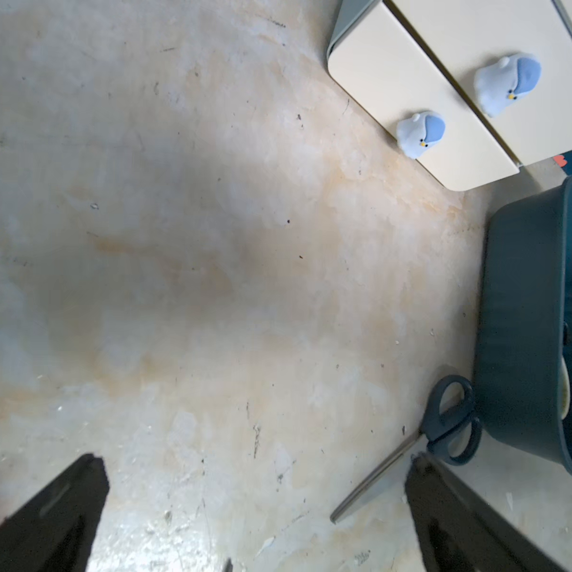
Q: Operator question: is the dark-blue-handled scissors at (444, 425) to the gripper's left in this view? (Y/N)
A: N
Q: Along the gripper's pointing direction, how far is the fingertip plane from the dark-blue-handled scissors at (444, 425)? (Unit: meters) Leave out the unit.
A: 0.116
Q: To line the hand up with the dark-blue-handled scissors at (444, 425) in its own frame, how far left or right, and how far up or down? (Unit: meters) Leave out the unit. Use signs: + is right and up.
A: 0.142, -0.116
